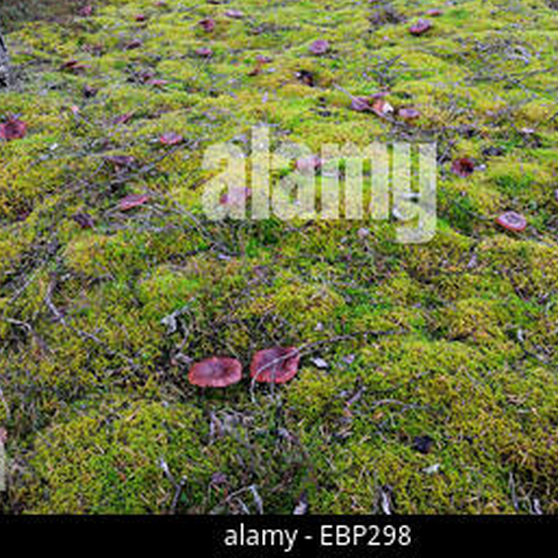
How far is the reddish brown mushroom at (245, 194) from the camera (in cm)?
329.3
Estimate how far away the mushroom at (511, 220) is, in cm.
314.6
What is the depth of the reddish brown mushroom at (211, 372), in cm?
226.4
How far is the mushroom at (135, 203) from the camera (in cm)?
332.5
